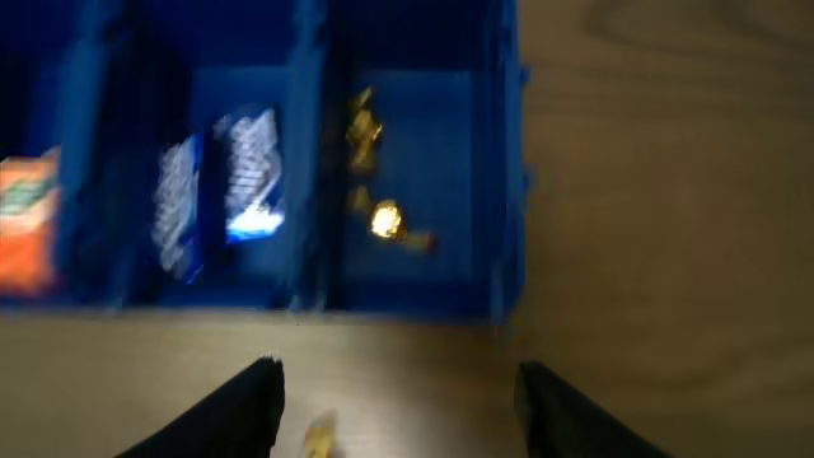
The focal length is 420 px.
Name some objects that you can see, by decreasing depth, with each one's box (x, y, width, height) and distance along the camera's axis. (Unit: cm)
1. blue plastic bin: [314, 0, 210, 322], 27.8 cm
2. gold wrapped candy: [346, 88, 37, 88], 26.5 cm
3. blue plastic bin: [0, 0, 104, 305], 26.1 cm
4. gold wrapped candy: [348, 186, 88, 66], 25.7 cm
5. blue plastic bin: [75, 0, 249, 308], 24.6 cm
6. blue and white packet: [214, 106, 71, 137], 23.5 cm
7. blue and white packet: [151, 134, 53, 148], 22.1 cm
8. orange packet: [0, 146, 60, 149], 21.0 cm

